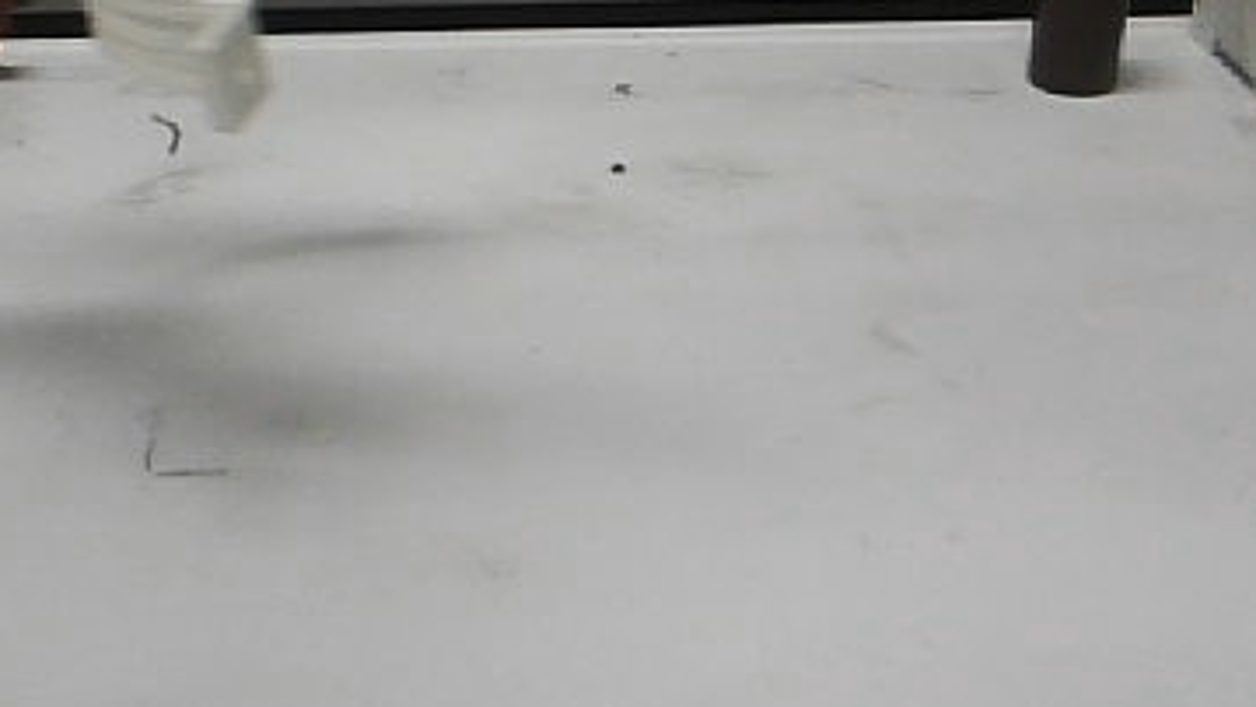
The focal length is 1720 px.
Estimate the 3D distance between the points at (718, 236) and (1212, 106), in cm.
20.1
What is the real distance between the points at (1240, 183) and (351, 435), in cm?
29.6
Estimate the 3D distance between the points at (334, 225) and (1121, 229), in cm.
23.4
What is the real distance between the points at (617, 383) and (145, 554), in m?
0.127
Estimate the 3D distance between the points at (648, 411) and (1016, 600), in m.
0.101
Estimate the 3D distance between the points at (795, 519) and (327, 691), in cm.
11.2
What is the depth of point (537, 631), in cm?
35.2
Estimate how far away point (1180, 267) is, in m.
0.489
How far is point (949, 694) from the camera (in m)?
0.334
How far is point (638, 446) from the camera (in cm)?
41.0
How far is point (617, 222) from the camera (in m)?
0.518
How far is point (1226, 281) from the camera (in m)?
0.480
